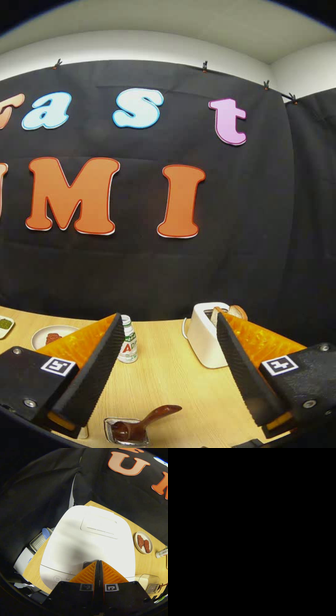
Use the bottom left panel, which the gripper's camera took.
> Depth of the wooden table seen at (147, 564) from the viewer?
Approximately 29.6 cm.
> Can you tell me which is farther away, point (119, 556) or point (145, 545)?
Point (145, 545).
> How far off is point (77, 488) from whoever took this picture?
Approximately 68.5 cm.
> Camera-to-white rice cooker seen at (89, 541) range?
Approximately 19.4 cm.
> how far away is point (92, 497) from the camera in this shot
Approximately 69.2 cm.
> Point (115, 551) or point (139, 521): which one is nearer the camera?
Point (115, 551).
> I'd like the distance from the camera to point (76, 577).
Approximately 9.0 cm.
